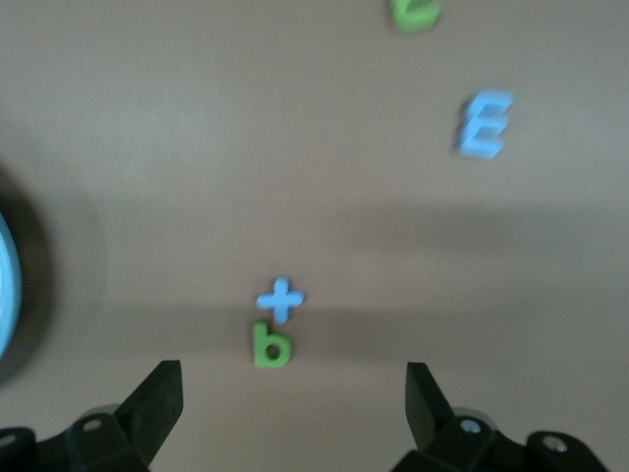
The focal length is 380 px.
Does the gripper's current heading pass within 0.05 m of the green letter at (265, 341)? yes
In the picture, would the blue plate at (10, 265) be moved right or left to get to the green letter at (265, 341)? right
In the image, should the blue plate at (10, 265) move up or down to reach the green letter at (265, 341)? down
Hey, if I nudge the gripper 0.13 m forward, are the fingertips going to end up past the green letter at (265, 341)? yes
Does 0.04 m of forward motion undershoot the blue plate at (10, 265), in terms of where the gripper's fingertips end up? yes
